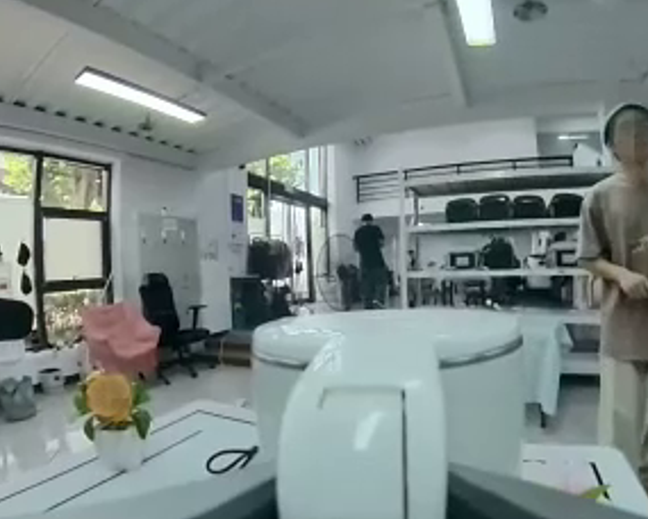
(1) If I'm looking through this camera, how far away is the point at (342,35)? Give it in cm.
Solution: Roughly 241 centimetres.
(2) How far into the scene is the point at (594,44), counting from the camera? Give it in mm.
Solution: 2010 millimetres, roughly.
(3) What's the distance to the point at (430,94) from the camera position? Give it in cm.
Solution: It's 326 centimetres away.
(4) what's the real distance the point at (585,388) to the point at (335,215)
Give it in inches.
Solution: It comes to 179 inches.
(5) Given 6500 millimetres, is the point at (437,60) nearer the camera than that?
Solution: Yes
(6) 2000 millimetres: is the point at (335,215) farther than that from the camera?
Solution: Yes
